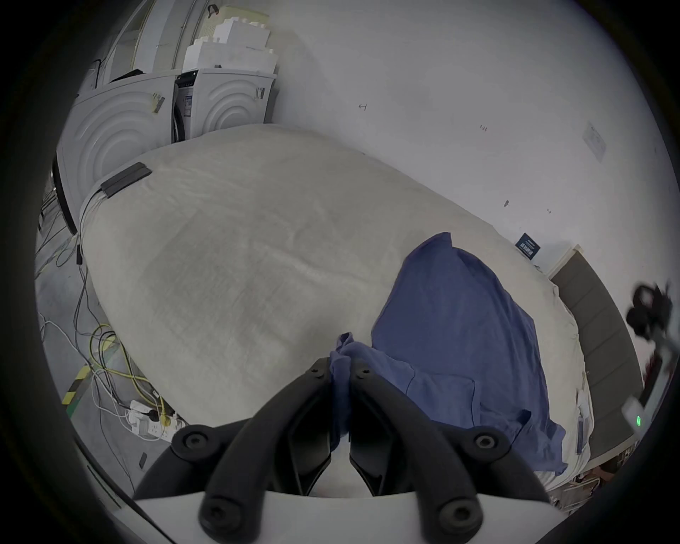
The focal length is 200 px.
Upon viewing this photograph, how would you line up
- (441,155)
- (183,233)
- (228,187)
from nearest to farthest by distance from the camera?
(183,233) < (228,187) < (441,155)

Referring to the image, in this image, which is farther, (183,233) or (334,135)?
(334,135)

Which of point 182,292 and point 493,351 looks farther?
point 493,351

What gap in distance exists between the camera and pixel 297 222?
14.31 inches

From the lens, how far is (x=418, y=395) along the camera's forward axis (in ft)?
0.69

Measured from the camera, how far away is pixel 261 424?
53 mm

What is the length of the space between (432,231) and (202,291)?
55.3 cm

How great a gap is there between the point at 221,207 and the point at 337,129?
1025 mm

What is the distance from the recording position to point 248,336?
20.7 cm

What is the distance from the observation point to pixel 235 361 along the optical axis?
0.18 m

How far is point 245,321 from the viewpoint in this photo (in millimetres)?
217

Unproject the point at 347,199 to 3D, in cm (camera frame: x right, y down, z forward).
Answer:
(1.8, -18.3, 48.4)

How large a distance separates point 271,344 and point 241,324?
1.72 inches

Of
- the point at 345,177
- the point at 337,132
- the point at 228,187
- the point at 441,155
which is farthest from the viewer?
the point at 337,132

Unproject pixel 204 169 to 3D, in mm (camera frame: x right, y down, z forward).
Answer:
(-363, -275, 411)

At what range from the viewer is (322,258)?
1.057ft

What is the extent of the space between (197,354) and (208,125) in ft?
3.60

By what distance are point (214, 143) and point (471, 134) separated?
3.904 feet

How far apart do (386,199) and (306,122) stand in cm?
95.8

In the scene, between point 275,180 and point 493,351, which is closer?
point 493,351

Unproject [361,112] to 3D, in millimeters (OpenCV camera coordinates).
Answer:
(118, -912, 902)

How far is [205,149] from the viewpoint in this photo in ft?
1.64

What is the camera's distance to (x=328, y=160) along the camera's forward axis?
665mm
